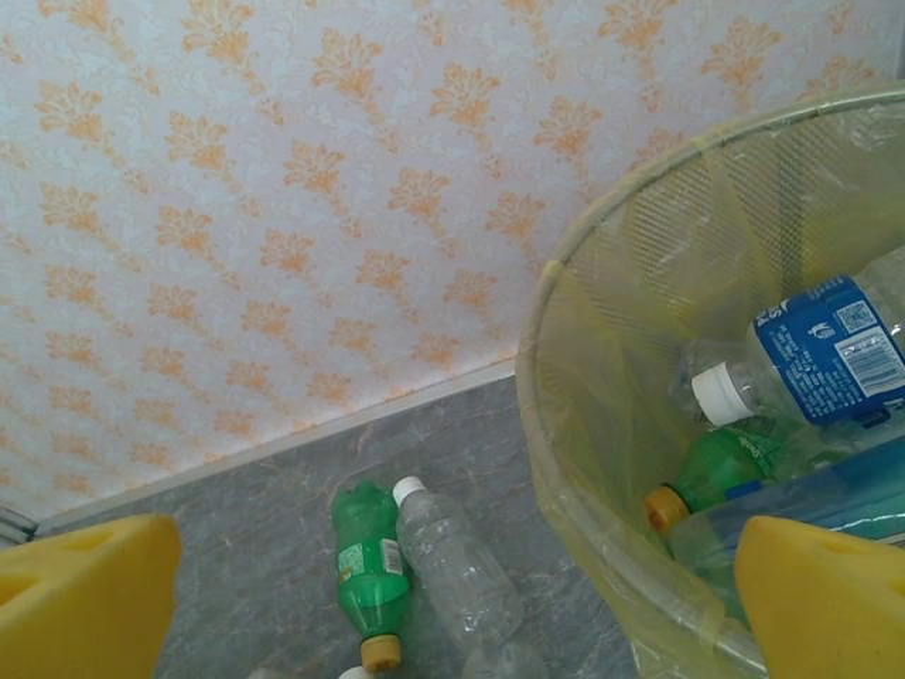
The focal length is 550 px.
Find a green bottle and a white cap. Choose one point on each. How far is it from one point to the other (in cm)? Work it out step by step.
Green bottle: pixel (372, 583), depth ≈ 45.7 cm
White cap: pixel (724, 406), depth ≈ 28.2 cm
Gap across the image ≈ 26.8 cm
Depth gap = 45.7 - 28.2 = 17.5 cm
Distance = √(gap across the image² + depth gap²) = √(26.8² + 17.5²) = 32.0 cm
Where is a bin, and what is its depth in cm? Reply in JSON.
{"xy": [774, 204], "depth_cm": 29.8}
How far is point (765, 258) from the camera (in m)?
0.319
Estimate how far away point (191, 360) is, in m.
0.628
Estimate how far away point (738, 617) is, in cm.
16.1
